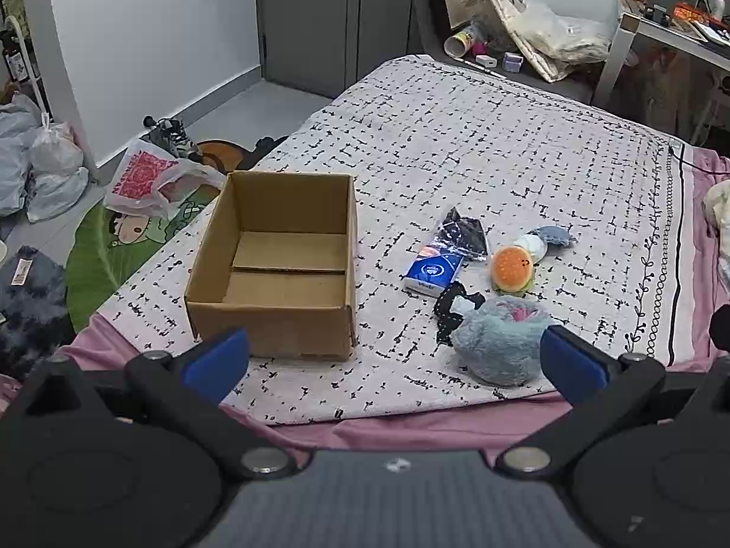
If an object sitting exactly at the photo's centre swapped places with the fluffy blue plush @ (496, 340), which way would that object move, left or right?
right
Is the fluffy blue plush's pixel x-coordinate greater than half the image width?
yes
